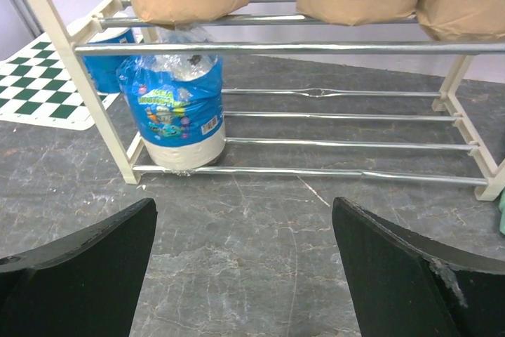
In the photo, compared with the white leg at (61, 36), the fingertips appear lower.
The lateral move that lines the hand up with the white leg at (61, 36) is 16 centimetres left.
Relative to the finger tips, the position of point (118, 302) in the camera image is lower.
